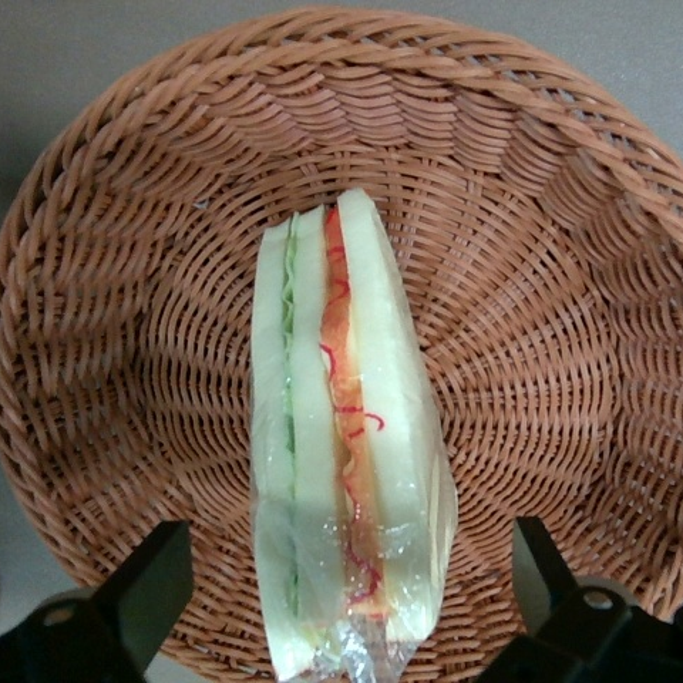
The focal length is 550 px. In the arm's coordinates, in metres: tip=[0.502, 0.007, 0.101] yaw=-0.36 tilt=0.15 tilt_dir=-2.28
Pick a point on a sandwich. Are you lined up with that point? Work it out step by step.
Sandwich: pixel (342, 456)
Spot straight below the gripper: (382, 525)
Offset right in the image ≈ -0.010 m
Offset up in the image ≈ 0.024 m
Image right, in the arm's axes = (cos(yaw), sin(yaw)) = (cos(-0.36), sin(-0.36)) = (0.936, -0.352)
Image up, in the arm's axes = (-sin(yaw), cos(yaw)) = (0.352, 0.936)
Move = offset right × image right + offset up × image up = -0.010 × (0.936, -0.352) + 0.024 × (0.352, 0.936) = (-0.001, 0.026) m
Target = tip + move = (0.502, 0.007) + (-0.001, 0.026) = (0.501, 0.033) m
Length of the move = √((-0.001)² + 0.026²) = 0.026 m
Lined up (within 0.02 m)? 0.026 ≥ 0.02, so no
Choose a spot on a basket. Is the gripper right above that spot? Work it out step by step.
Basket: pixel (592, 356)
Spot straight below the gripper: (382, 525)
Offset right in the image ≈ 0.082 m
Offset up in the image ≈ 0.024 m
Image right, in the arm's axes = (cos(yaw), sin(yaw)) = (cos(-0.36), sin(-0.36)) = (0.936, -0.352)
Image up, in the arm's axes = (-sin(yaw), cos(yaw)) = (0.352, 0.936)
Move = offset right × image right + offset up × image up = 0.082 × (0.936, -0.352) + 0.024 × (0.352, 0.936) = (0.085, -0.006) m
Target = tip + move = (0.502, 0.007) + (0.085, -0.006) = (0.587, 0.001) m
Length of the move = √(0.085² + (-0.006)²) = 0.085 m
Lined up (within 0.02 m)? 0.085 ≥ 0.02, so no
